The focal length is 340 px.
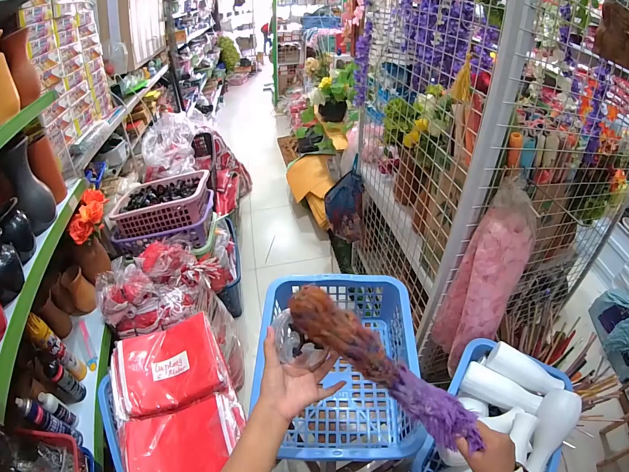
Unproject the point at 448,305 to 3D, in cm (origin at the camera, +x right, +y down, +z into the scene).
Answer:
(36.3, 18.8, 85.1)

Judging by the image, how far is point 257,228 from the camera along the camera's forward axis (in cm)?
238.4

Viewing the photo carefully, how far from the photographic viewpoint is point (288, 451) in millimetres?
477

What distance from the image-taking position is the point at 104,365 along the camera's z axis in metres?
0.89

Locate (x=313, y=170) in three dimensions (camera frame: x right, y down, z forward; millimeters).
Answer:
(-14, -444, 2247)

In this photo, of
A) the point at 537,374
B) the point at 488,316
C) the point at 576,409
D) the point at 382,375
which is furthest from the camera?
the point at 488,316

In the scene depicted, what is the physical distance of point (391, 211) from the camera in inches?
49.50

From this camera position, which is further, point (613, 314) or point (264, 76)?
point (264, 76)

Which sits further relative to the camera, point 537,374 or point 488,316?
point 488,316

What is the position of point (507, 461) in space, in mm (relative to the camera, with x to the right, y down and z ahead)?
(277, 332, 354)

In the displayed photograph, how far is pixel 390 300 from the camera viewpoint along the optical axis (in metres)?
0.76

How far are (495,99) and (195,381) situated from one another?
79.3 cm

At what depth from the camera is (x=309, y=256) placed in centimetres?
212.3

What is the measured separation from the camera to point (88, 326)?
3.250 feet

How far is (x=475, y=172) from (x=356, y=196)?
962 mm

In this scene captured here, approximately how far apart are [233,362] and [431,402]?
3.726ft

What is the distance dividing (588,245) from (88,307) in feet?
6.12

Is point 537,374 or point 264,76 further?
point 264,76

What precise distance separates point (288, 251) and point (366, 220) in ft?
2.64

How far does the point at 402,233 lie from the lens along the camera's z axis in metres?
1.17

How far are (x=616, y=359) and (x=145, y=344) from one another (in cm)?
226.4

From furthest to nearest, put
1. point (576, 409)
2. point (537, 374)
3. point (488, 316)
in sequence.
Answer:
1. point (488, 316)
2. point (537, 374)
3. point (576, 409)

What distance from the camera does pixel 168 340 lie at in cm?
71.2
